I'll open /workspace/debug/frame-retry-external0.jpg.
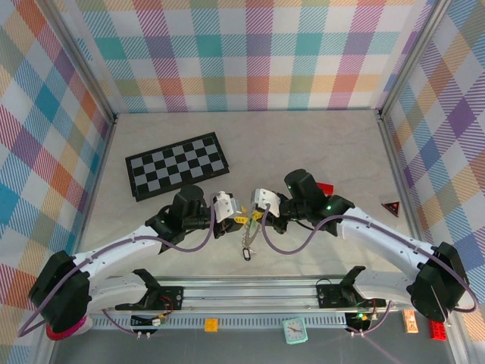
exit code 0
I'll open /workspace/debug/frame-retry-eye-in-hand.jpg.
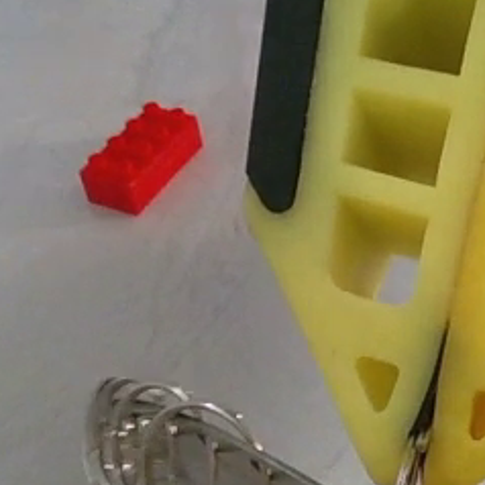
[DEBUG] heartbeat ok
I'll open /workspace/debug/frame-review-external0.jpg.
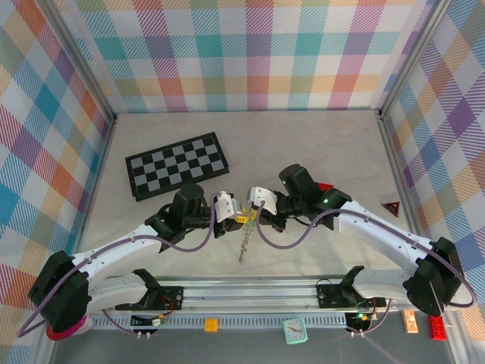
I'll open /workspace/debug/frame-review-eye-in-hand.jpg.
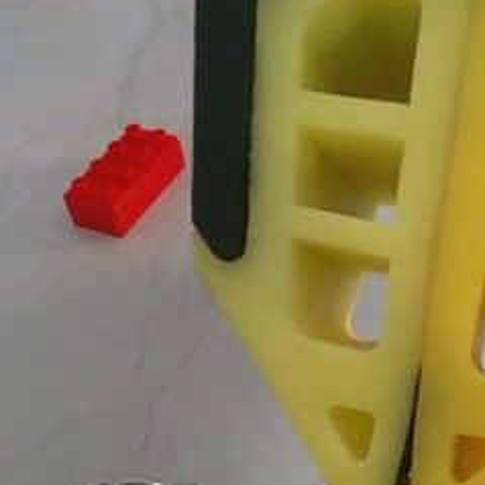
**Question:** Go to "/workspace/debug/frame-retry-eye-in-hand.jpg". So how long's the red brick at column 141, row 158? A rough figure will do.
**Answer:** About 7 centimetres.

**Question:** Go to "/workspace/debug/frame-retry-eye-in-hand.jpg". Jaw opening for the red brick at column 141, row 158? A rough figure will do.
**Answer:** About 3 centimetres.

